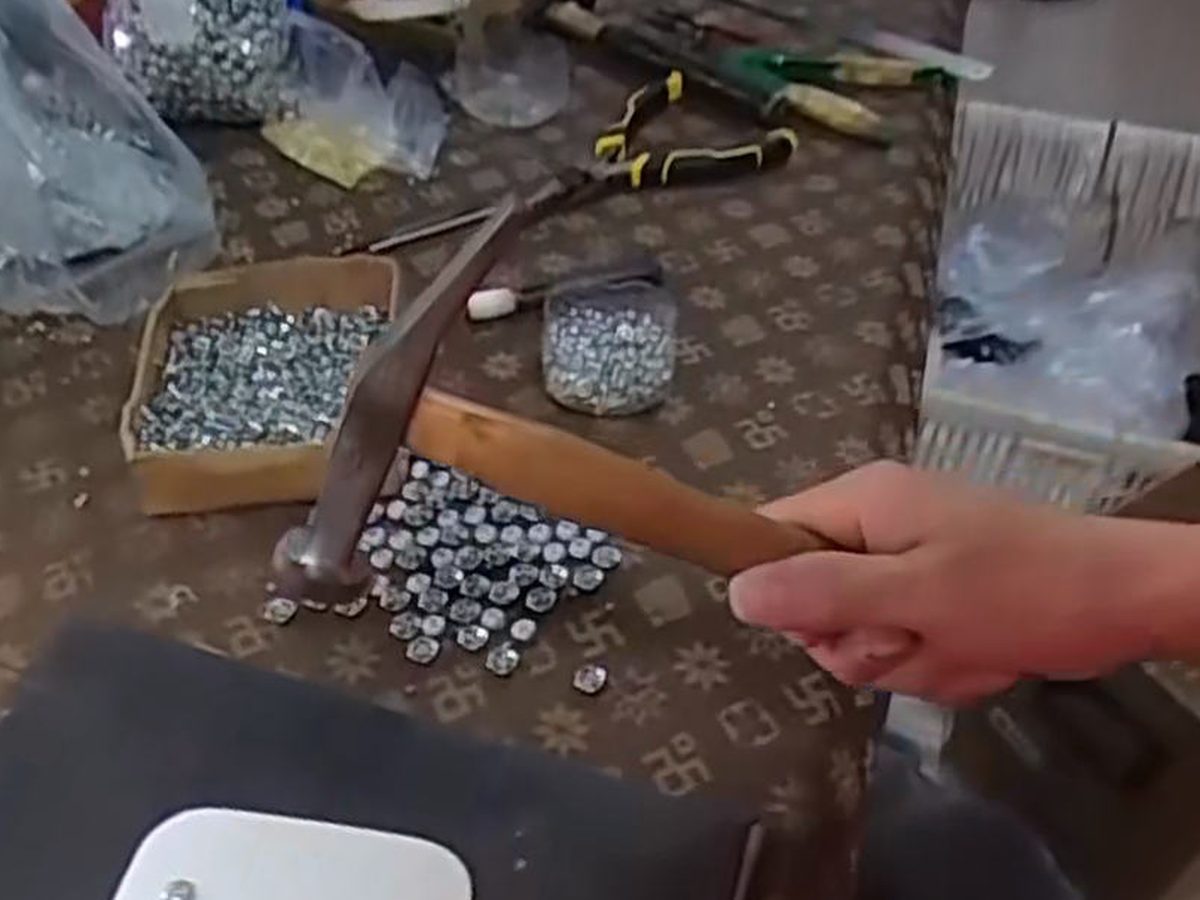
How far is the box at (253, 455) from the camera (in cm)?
55.8
